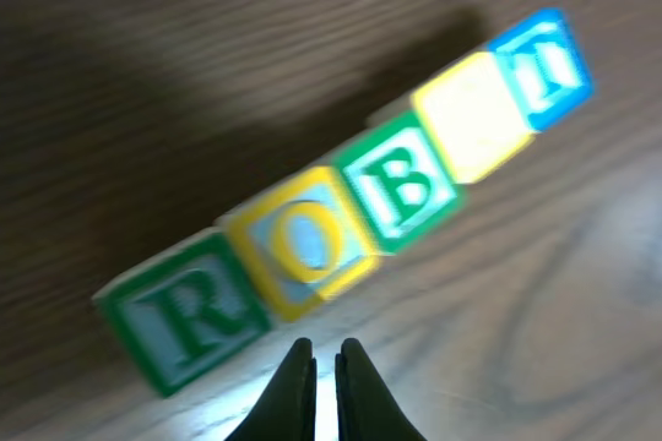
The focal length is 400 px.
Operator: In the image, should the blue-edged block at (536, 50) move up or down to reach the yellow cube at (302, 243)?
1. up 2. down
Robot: 2. down
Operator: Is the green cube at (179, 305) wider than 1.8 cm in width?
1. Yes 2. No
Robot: 1. Yes
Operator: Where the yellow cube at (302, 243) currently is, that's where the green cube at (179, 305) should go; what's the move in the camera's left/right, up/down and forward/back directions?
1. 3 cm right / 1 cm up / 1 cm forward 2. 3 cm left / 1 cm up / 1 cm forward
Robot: 1. 3 cm right / 1 cm up / 1 cm forward
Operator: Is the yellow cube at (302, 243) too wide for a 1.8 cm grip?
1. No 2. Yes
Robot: 2. Yes
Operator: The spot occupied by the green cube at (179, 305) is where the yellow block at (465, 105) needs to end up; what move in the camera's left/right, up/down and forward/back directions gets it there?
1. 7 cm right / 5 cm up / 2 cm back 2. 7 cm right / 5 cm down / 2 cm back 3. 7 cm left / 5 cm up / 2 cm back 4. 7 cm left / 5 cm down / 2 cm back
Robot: 4. 7 cm left / 5 cm down / 2 cm back
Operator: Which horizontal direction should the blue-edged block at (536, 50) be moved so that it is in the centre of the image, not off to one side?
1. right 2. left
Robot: 2. left
